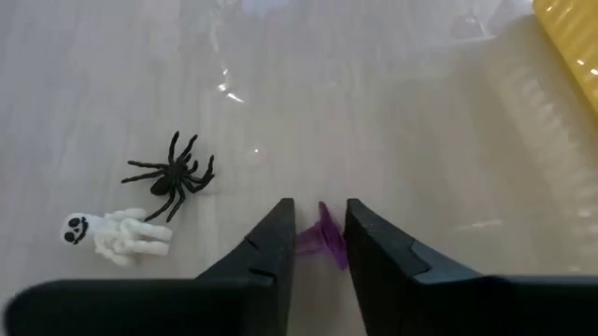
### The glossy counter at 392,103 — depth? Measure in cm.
about 12.8cm

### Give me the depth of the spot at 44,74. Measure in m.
about 0.134m

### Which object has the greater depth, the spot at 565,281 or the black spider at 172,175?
the black spider at 172,175

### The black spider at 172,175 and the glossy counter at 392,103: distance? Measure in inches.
about 3.7in

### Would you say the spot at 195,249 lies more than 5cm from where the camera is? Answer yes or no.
yes

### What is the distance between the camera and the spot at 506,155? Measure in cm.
about 12.0cm

